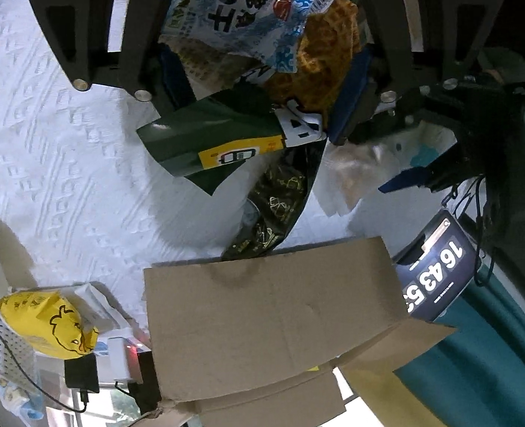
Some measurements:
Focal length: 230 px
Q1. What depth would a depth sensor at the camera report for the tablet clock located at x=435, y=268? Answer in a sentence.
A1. I'd estimate 367 mm.

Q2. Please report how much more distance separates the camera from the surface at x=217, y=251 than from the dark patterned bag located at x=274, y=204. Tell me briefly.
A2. Something like 42 mm.

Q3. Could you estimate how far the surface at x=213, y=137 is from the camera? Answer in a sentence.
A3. It's 85 mm away.

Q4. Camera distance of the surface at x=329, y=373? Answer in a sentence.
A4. The camera is 345 mm from the surface at x=329, y=373.

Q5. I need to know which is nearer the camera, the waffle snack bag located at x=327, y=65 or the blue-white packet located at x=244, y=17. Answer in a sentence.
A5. It's the blue-white packet.

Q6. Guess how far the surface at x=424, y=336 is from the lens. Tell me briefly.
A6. Close to 228 mm.

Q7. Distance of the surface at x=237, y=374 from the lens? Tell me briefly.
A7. About 144 mm from the camera.

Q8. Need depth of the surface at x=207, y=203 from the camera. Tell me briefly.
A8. 180 mm or so.

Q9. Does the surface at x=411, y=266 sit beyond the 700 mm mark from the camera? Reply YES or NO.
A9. NO.

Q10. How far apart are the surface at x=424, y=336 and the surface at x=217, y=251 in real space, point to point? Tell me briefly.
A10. Approximately 301 mm.

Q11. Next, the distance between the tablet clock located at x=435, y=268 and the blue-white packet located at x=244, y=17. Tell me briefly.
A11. About 510 mm, straight-line.

